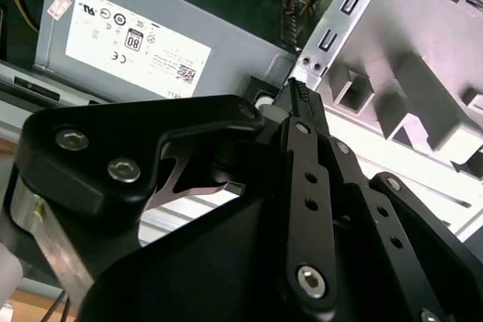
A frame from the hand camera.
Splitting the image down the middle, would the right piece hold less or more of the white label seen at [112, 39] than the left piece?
less
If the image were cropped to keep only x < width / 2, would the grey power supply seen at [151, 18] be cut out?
no
